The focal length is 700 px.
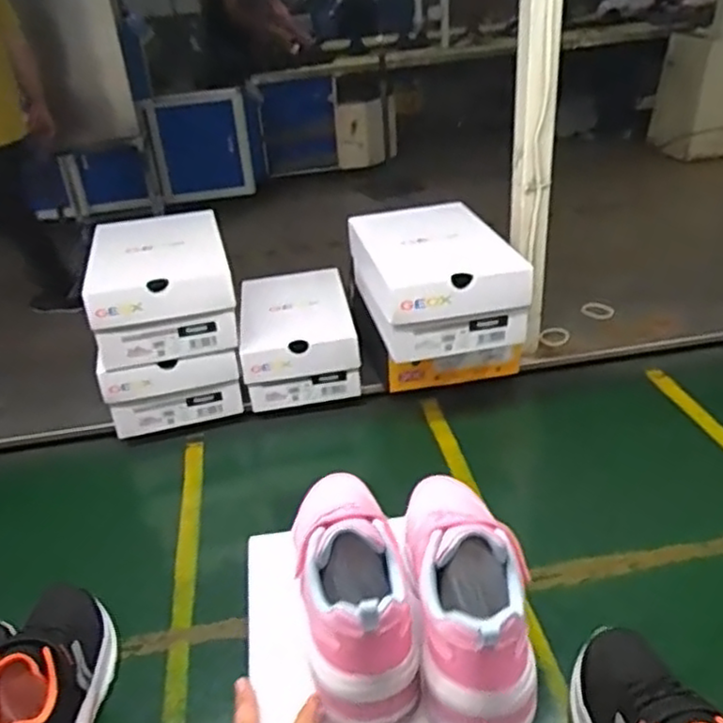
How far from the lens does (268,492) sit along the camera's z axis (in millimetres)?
1067

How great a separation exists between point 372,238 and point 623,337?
1.469 feet

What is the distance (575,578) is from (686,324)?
615 mm

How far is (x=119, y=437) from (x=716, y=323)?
95.8 centimetres

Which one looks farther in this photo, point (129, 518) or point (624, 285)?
point (624, 285)

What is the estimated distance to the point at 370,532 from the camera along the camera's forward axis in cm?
51.7

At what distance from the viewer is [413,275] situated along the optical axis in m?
0.870

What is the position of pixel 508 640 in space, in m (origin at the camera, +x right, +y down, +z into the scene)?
(0.094, 0.179, 0.448)

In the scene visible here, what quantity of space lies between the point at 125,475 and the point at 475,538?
0.644 m

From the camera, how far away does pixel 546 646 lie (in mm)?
666

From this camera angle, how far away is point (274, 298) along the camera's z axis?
1104 mm

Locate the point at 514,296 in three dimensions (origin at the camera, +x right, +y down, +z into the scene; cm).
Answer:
(19.0, -8.1, 88.0)

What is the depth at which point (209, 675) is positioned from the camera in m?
0.661

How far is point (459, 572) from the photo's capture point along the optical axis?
1.682 ft

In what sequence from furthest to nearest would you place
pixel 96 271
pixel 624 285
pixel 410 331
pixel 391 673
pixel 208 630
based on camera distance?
pixel 624 285
pixel 96 271
pixel 410 331
pixel 208 630
pixel 391 673

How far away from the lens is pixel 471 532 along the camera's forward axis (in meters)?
0.506

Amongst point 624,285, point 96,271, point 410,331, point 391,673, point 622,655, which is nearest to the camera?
point 391,673

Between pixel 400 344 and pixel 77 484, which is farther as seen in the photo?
pixel 77 484

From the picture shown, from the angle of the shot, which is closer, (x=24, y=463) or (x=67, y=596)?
(x=67, y=596)

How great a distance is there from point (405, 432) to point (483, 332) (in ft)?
0.769

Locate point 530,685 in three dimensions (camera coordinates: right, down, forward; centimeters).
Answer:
(11.3, 21.7, 46.8)

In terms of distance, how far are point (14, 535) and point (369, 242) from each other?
0.641 m

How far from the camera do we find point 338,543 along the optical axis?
519 millimetres
